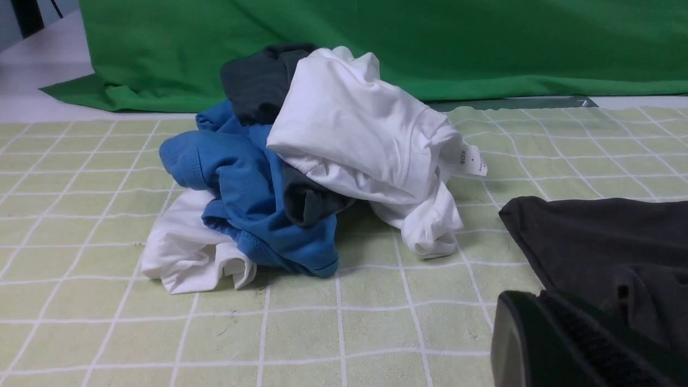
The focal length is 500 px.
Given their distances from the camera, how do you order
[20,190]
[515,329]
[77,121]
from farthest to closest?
[77,121] > [20,190] > [515,329]

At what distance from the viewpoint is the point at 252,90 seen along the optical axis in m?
0.407

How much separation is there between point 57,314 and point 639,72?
687 mm

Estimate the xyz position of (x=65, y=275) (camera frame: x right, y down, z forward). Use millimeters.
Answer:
(-196, 58, 353)

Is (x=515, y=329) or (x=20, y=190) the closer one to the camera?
(x=515, y=329)

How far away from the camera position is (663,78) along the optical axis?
2.134ft

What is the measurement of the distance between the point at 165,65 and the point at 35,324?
0.380m

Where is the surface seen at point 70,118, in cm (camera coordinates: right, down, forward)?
(-31.5, -8.6, 57.9)

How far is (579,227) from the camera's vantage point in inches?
14.87

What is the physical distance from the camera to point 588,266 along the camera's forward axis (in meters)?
0.350

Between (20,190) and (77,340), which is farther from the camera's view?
(20,190)

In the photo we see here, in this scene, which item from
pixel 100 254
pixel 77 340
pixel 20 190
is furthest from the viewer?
pixel 20 190

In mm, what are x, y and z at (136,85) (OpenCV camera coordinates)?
(-254, -133, 617)

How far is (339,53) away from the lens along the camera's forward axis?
17.35 inches

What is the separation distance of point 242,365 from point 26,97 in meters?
0.533

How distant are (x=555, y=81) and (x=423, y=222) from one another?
0.381 metres

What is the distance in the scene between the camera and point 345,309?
328mm

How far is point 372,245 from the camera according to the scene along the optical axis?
384mm

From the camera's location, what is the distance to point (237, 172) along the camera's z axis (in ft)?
1.062

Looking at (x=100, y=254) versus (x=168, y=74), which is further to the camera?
(x=168, y=74)

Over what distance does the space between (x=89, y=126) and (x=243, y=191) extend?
0.331m

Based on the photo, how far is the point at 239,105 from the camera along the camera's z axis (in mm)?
395

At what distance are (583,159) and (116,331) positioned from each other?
0.439 meters
